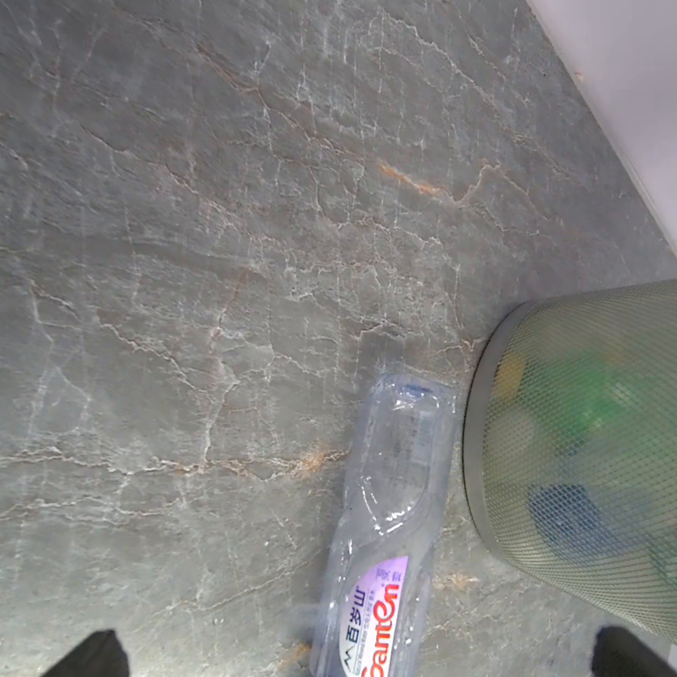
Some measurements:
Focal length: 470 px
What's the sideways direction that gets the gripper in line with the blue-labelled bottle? right
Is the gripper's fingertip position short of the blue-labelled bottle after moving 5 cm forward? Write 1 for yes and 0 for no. 1
